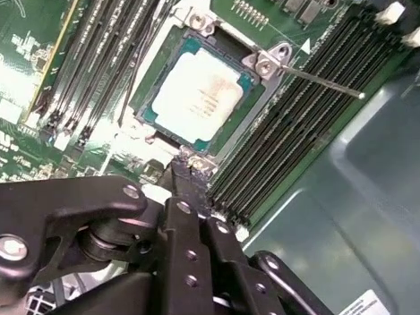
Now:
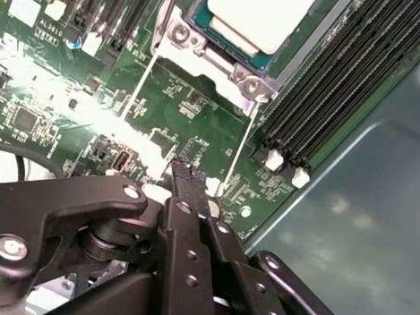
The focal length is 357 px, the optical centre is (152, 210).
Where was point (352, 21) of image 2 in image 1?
[272, 112]
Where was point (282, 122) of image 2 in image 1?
[224, 189]
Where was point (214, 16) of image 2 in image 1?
[158, 115]
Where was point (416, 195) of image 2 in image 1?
[317, 260]
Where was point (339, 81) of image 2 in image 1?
[268, 156]
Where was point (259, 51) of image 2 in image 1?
[197, 139]
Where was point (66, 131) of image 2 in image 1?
hidden
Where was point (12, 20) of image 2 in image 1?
out of view
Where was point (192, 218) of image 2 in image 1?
on the gripper
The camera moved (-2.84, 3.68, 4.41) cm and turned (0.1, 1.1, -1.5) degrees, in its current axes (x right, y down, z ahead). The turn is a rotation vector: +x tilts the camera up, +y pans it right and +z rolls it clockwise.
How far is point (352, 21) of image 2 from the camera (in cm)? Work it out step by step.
In image 1: (272, 112)
Lens distortion: small
Without the rotation = (272, 112) rotated by (-0.1, -1.1, 1.5) degrees = (267, 116)
Disparity in y = 116 − 21 = 95 px
Pixels from centre = 116 − 210 = -94 px
Depth = (focal length × move down − pixels from centre × move ahead) / disparity = (357 × 3.68 − (-94) × 4.41) / 95 = (1313.76 − (-414.54)) / 95 = 1728.3 / 95 = 18.2 cm
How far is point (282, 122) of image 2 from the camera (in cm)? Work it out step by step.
In image 1: (224, 189)
Lens distortion: small
Without the rotation = (224, 189) rotated by (-0.1, -1.1, 1.5) degrees = (217, 191)
Disparity in y = 191 − 122 = 69 px
Pixels from centre = 191 − 210 = -19 px
Depth = (focal length × move down − pixels from centre × move ahead) / disparity = (357 × 3.68 − (-19) × 4.41) / 69 = (1313.76 − (-83.79)) / 69 = 1397.55 / 69 = 20.3 cm
